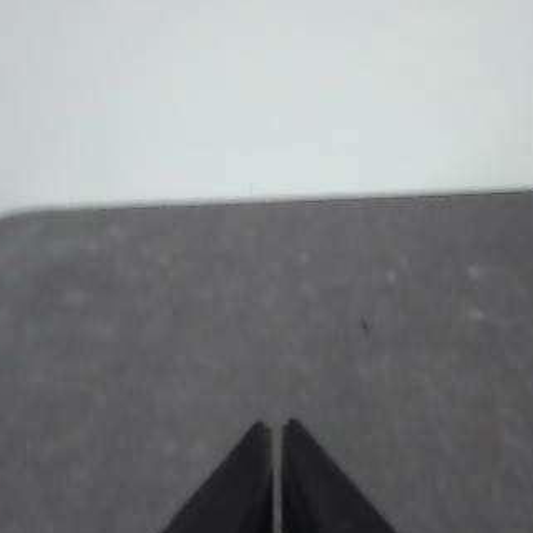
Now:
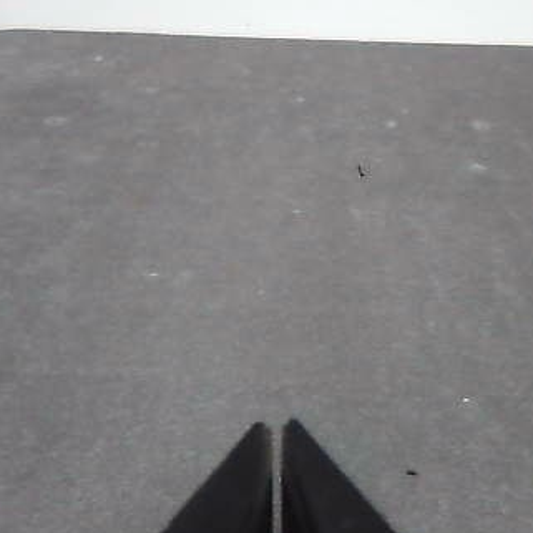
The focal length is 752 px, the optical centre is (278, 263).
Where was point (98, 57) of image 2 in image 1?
[114, 230]
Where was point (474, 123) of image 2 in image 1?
[470, 271]
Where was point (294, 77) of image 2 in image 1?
[297, 236]
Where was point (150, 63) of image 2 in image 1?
[162, 233]
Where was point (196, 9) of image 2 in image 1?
[203, 179]
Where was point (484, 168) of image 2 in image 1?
[482, 316]
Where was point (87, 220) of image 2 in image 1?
[105, 394]
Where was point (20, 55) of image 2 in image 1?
[41, 234]
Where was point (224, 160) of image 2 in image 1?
[234, 324]
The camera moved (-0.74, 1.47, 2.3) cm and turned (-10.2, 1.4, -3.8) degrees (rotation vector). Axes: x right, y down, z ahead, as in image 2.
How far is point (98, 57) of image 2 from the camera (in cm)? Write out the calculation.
Same point in image 1: (114, 230)
Lens distortion: small
Corrected for the turn = (114, 230) rotated by (10.2, -1.4, 3.8) degrees = (97, 81)
Disparity in y = 81 − 57 = 24 px
Pixels from centre = 81 − 263 = -182 px
Depth = (focal length × move down − pixels from centre × move ahead) ÷ disparity = (752 × 1.47 − (-182) × 2.3) ÷ 24 = (1105.44 − (-418.6)) ÷ 24 = 1524.04 ÷ 24 = 63.5 cm
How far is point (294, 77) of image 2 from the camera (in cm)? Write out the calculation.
Same point in image 1: (297, 236)
Lens distortion: small
Corrected for the turn = (297, 236) rotated by (10.2, -1.4, 3.8) degrees = (285, 101)
Disparity in y = 101 − 77 = 24 px
Pixels from centre = 101 − 263 = -162 px
Depth = (focal length × move down − pixels from centre × move ahead) ÷ disparity = (752 × 1.47 − (-162) × 2.3) ÷ 24 = (1105.44 − (-372.6)) ÷ 24 = 1478.04 ÷ 24 = 61.6 cm
